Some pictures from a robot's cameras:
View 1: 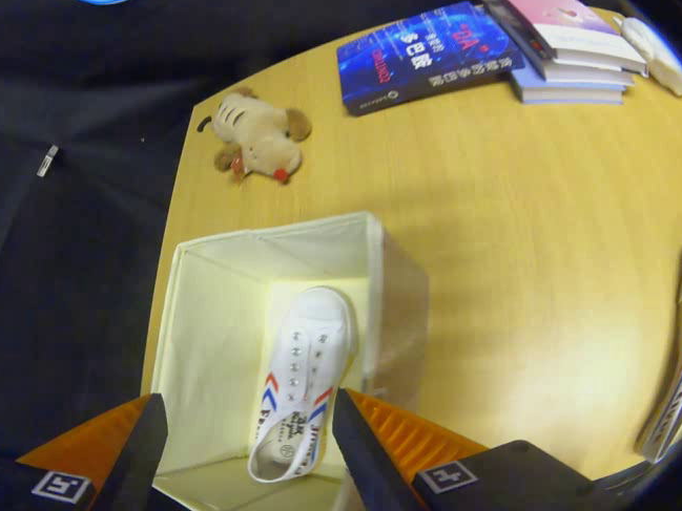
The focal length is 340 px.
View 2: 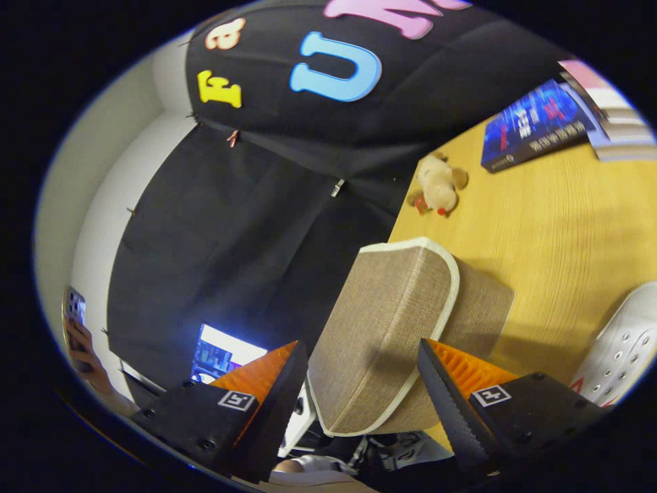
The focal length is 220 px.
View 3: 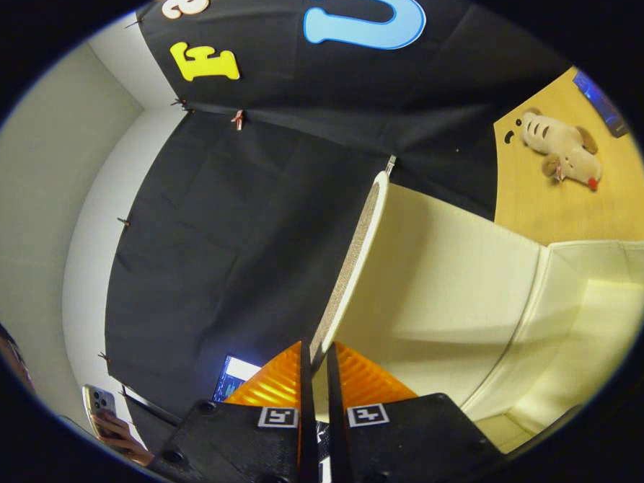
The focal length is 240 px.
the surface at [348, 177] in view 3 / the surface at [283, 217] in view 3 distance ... 0.312 m.
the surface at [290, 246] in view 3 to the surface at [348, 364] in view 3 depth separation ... 0.777 m.
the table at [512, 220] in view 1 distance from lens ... 0.333 m.
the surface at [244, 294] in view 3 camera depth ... 0.870 m.
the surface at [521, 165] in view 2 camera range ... 0.273 m.
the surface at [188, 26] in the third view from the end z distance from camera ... 0.517 m.
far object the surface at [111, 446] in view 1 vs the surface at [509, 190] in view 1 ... The surface at [509, 190] in view 1.
